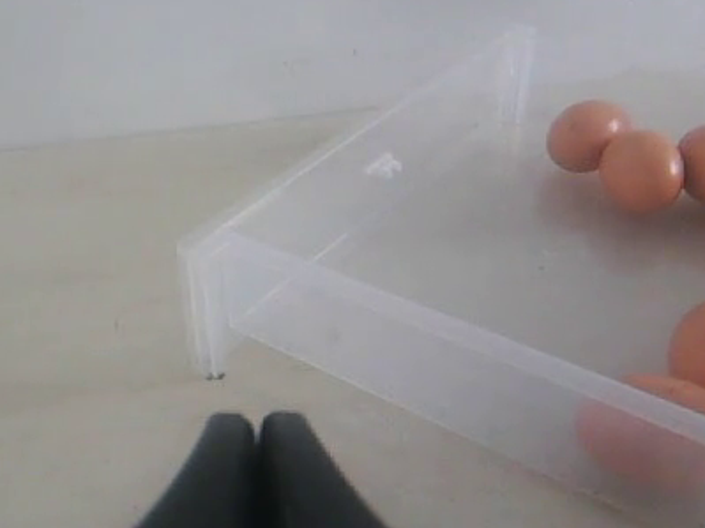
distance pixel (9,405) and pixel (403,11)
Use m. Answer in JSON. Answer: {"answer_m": 0.412}
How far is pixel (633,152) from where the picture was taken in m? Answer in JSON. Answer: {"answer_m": 0.481}
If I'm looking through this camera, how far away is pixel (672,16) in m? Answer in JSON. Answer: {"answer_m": 0.712}
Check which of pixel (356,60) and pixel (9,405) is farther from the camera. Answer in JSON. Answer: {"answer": "pixel (356,60)"}
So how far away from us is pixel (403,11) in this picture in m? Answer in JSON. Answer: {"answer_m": 0.652}
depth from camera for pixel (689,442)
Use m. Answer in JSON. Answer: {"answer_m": 0.290}
